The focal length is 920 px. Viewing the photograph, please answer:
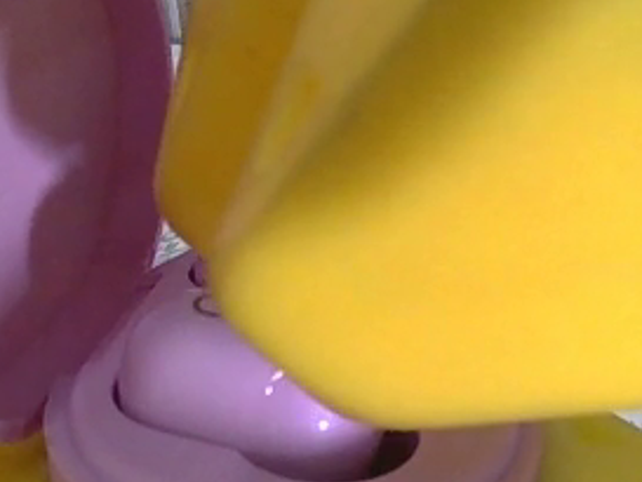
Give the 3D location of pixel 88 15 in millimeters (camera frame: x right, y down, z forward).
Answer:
(-23, -23, 89)

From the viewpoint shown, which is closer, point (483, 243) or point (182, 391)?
point (483, 243)

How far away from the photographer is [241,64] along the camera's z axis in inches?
2.86

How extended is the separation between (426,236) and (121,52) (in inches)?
2.47

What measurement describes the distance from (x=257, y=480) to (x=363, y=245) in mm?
26

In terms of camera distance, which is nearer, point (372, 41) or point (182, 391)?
point (372, 41)

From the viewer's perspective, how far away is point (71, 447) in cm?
6.8

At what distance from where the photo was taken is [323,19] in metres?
0.047

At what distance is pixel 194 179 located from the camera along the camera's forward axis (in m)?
0.075

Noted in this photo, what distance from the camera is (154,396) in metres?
0.069

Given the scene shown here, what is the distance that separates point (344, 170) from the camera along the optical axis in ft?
0.139

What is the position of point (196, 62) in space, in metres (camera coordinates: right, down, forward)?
(-0.011, -0.015, 0.077)

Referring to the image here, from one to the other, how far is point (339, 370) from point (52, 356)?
0.037 metres

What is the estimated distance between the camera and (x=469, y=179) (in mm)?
39

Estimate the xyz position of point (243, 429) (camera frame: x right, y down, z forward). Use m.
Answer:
(-0.006, 0.013, 0.066)

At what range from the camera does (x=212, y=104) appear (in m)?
0.074

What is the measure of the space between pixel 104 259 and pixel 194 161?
2.5 centimetres

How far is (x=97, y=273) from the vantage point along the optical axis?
0.093 m

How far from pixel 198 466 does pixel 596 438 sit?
35 mm

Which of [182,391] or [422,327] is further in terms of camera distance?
[182,391]
